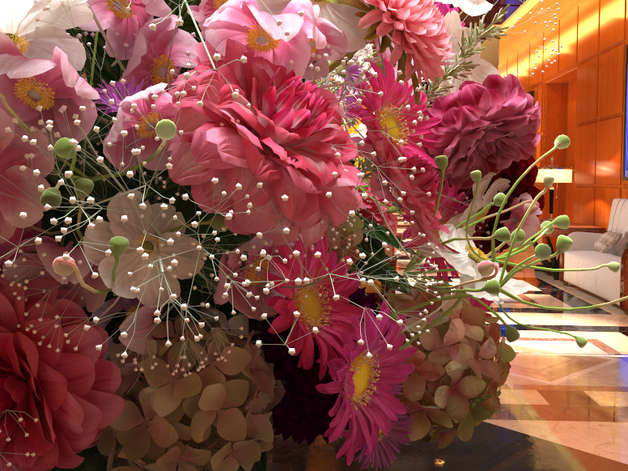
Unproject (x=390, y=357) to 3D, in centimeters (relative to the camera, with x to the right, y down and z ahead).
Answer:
(5, 7, 44)

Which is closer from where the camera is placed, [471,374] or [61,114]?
[61,114]

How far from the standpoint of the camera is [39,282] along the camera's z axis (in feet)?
1.30

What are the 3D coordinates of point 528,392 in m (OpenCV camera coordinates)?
(0.33, 0.24, 1.12)

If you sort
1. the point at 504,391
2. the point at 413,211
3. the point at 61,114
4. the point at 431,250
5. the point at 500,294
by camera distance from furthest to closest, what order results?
the point at 500,294, the point at 504,391, the point at 431,250, the point at 413,211, the point at 61,114

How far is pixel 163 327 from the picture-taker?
429 millimetres

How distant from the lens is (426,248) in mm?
464

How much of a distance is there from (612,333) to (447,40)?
5270mm

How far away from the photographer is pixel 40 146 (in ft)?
1.12

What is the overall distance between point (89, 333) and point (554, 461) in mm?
642

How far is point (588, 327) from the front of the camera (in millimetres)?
5412

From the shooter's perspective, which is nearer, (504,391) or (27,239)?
(27,239)

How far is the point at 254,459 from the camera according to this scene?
433 millimetres

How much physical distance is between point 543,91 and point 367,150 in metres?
11.3

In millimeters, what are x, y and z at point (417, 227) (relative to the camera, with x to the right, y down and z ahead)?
(64, -5, 439)

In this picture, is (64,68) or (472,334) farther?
(472,334)

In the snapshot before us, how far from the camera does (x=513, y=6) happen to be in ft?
28.8

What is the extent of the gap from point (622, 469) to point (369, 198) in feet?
1.39

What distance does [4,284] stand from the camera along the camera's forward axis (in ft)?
1.26

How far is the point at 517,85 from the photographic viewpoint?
0.52 metres

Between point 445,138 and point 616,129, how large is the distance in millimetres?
8269

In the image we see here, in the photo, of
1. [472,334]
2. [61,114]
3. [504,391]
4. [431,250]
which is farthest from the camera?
[504,391]

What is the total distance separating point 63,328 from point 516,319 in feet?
18.5
